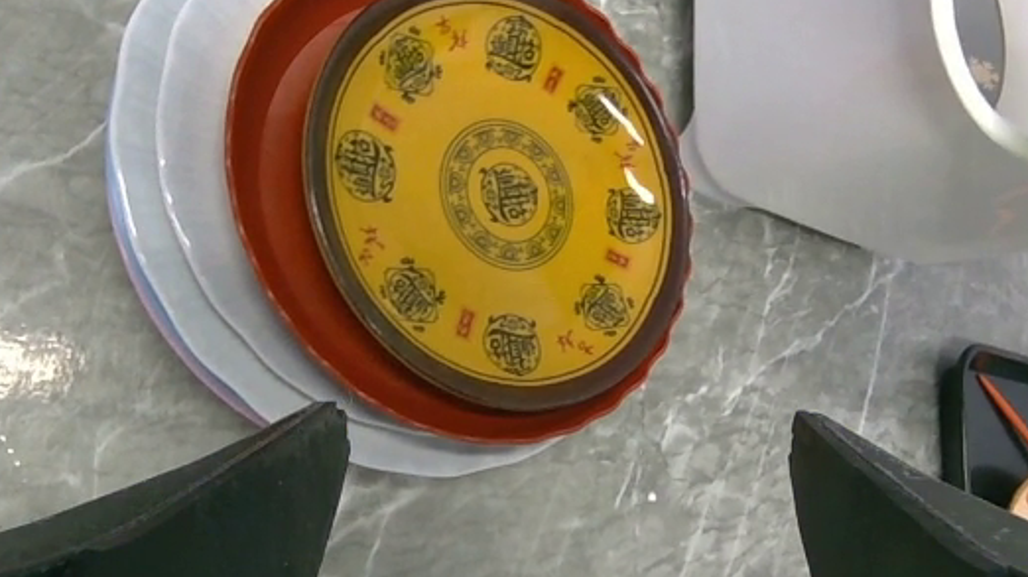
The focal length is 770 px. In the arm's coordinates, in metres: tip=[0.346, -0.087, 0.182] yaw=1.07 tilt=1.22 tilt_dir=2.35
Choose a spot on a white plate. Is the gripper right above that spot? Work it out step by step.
White plate: at (385, 448)
Spot straight below the gripper: (300, 465)
Gap right in the picture ≈ 0.011 m
Gap up in the picture ≈ 0.004 m
Picture right, in the arm's axes = (cos(yaw), sin(yaw)) = (cos(1.07), sin(1.07)) = (0.480, 0.877)
Picture up, in the arm's axes = (-sin(yaw), cos(yaw)) = (-0.877, 0.480)
Move = gap right × picture right + gap up × picture up = 0.011 × (0.480, 0.877) + 0.004 × (-0.877, 0.480) = (0.002, 0.012) m
New position = tip + move = (0.346, -0.087) + (0.002, 0.012) = (0.348, -0.075) m
Length of the move = √(0.002² + 0.012²) = 0.012 m
Lined up (within 0.02 m)? 0.012 < 0.02, so yes
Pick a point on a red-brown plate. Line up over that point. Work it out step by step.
Red-brown plate: at (300, 24)
Spot straight below the gripper: (300, 465)
Gap right in the picture ≈ -0.035 m
Gap up in the picture ≈ 0.128 m
Picture right, in the arm's axes = (cos(yaw), sin(yaw)) = (cos(1.07), sin(1.07)) = (0.480, 0.877)
Picture up, in the arm's axes = (-sin(yaw), cos(yaw)) = (-0.877, 0.480)
Move = gap right × picture right + gap up × picture up = -0.035 × (0.480, 0.877) + 0.128 × (-0.877, 0.480) = (-0.129, 0.031) m
New position = tip + move = (0.346, -0.087) + (-0.129, 0.031) = (0.217, -0.056) m
Length of the move = √((-0.129)² + 0.031²) = 0.133 m
Lined up before moving (within 0.02 m)? 0.133 ≥ 0.02, so no
